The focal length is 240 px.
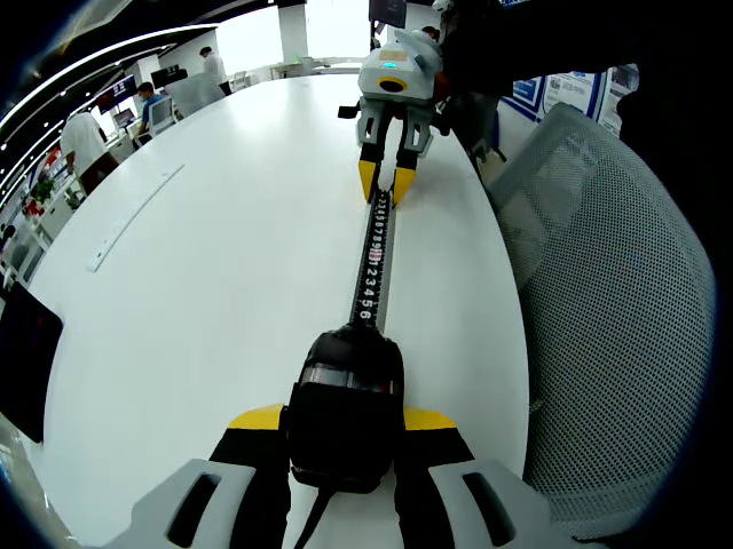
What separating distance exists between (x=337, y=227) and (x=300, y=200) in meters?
0.07

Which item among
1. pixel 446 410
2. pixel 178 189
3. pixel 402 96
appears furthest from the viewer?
pixel 178 189

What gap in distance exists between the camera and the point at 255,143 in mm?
397

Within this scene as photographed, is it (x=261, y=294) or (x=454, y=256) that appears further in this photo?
(x=454, y=256)

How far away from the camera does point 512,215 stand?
0.28 metres

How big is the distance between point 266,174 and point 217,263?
17.3cm

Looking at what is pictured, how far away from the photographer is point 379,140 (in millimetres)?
244

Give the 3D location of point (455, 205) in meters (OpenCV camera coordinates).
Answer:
(0.129, -0.106, 0.277)

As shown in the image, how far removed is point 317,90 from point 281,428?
1.03 metres

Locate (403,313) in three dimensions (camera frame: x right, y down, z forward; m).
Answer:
(0.041, 0.021, 0.196)

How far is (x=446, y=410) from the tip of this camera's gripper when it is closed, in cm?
8.0

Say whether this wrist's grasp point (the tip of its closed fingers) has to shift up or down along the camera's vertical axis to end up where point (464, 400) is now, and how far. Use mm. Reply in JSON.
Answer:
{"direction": "down", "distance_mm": 26}

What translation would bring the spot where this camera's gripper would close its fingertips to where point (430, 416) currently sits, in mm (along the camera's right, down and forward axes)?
(28, -5, -28)

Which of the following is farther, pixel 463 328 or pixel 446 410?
pixel 463 328

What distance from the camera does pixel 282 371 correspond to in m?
0.17

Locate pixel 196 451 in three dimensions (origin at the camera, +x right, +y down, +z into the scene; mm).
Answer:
(-121, 126, 128)

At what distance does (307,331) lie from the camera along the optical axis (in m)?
0.19

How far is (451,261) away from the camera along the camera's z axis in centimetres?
22.7

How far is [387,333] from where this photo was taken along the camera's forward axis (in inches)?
7.37

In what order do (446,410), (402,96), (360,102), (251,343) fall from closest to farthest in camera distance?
(446,410), (251,343), (402,96), (360,102)

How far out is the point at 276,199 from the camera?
28.1 cm

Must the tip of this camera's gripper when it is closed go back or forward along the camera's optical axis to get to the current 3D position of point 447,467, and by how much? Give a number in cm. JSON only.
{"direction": "back", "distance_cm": 6.1}

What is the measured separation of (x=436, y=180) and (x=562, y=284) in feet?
0.72

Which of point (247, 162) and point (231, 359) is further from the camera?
point (247, 162)

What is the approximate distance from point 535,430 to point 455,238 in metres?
0.21

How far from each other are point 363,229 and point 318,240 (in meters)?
0.05

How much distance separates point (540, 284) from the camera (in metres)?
0.21
